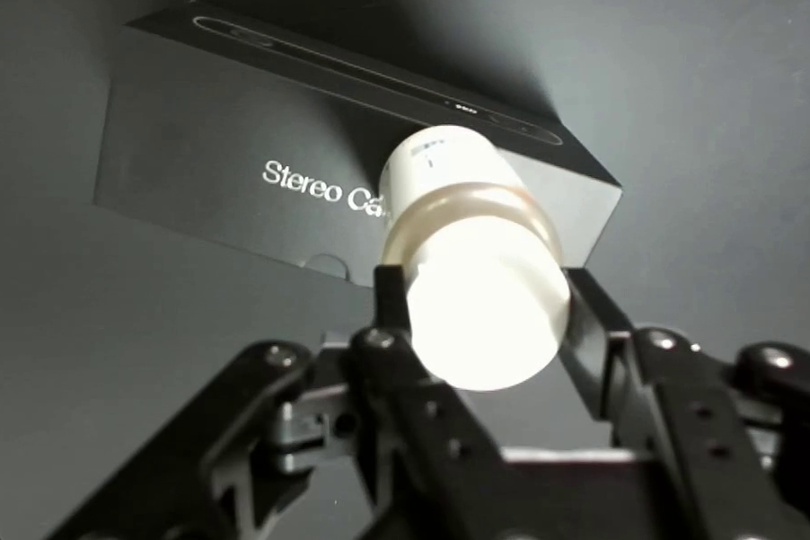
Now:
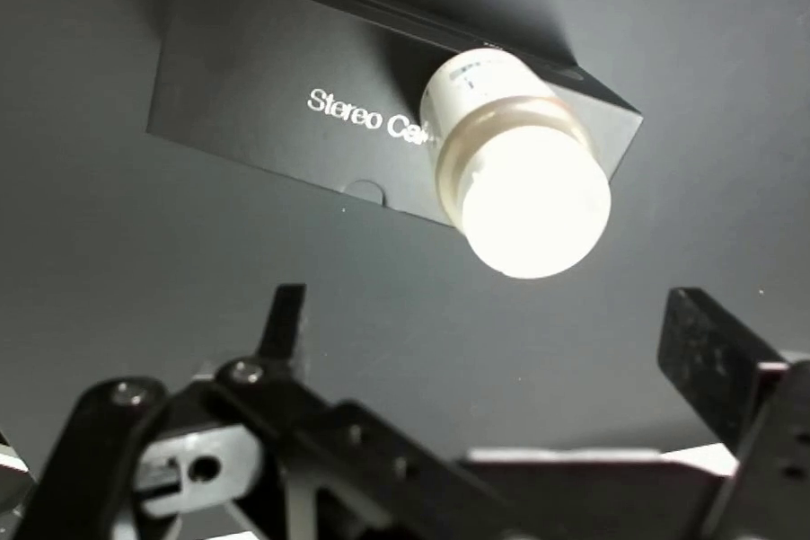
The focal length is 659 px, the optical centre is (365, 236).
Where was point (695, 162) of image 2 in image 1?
[688, 222]
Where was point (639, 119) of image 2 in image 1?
[619, 191]
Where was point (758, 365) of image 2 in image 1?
on the gripper
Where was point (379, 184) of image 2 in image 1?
[341, 259]
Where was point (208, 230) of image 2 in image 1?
[178, 290]
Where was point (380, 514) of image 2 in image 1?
on the gripper
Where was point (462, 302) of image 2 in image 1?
hidden
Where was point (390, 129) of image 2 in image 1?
[350, 202]
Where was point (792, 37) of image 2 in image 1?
[788, 94]
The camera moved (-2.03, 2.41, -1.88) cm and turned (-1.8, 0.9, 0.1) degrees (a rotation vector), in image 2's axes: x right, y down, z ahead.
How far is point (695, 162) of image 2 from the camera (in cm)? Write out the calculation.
Match in image 1: (688, 222)
Lens distortion: small
With the camera's turn undone = (688, 222) rotated by (1.8, -0.9, -0.1) degrees = (676, 201)
Shift in y = 201 - 162 = 39 px
Pixels from centre = 201 - 236 = -35 px
Depth = (focal length * move down - pixels from centre * move ahead) / shift = (659 * 2.41 - (-35) * (-1.88)) / 39 = (1588.19 - 65.8) / 39 = 1522.39 / 39 = 39.0 cm
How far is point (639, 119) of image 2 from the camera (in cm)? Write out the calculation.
Match in image 1: (619, 191)
Lens distortion: small
With the camera's turn undone = (619, 191) rotated by (1.8, -0.9, -0.1) degrees = (608, 170)
Shift in y = 170 - 119 = 51 px
Pixels from centre = 170 - 236 = -66 px
Depth = (focal length * move down - pixels from centre * move ahead) / shift = (659 * 2.41 - (-66) * (-1.88)) / 51 = (1588.19 - 124.08) / 51 = 1464.11 / 51 = 28.7 cm
